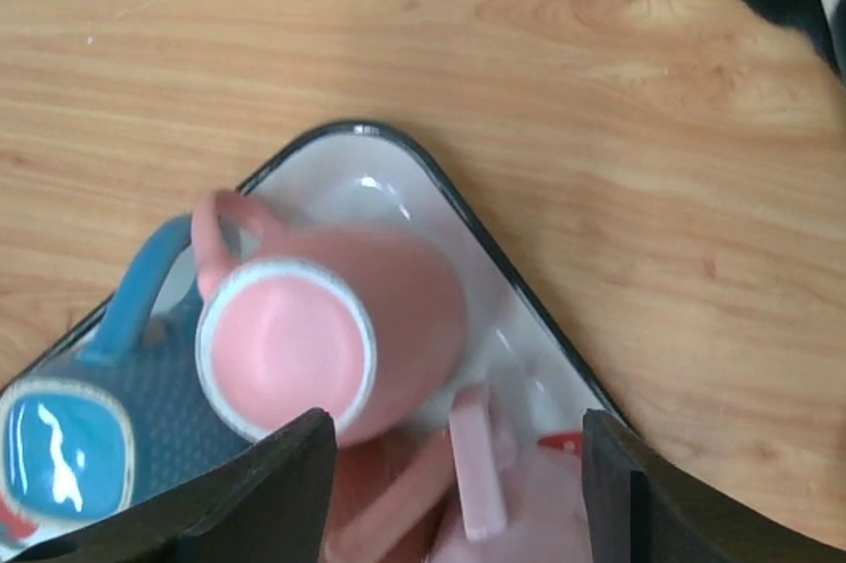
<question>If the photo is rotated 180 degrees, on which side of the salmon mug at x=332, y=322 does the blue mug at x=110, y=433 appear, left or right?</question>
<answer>right</answer>
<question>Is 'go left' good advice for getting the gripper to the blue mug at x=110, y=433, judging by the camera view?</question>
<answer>yes</answer>
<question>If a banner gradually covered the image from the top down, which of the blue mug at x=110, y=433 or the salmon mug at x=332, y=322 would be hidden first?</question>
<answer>the salmon mug</answer>
